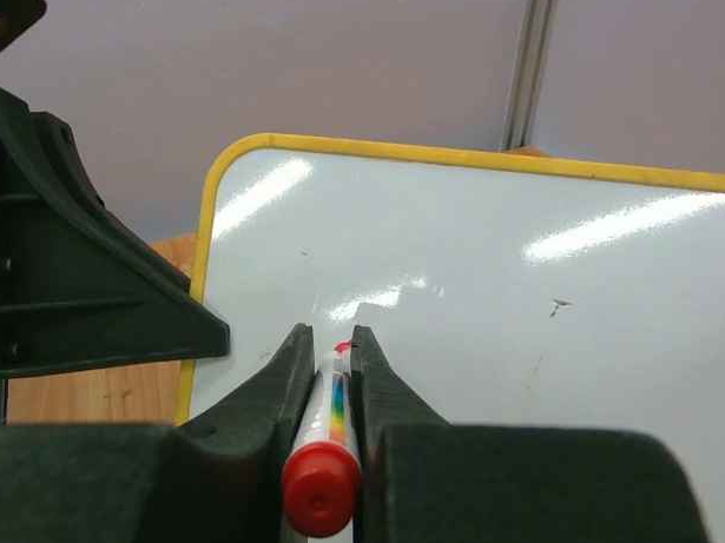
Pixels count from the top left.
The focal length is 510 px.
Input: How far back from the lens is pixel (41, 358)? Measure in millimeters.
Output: 178 mm
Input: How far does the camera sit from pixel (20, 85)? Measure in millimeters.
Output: 484 mm
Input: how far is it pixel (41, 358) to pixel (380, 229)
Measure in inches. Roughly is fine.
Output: 5 in
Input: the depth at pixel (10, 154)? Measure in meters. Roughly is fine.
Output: 0.17 m
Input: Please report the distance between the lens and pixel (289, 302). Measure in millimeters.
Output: 189 mm
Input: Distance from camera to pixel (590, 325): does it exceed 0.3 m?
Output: no
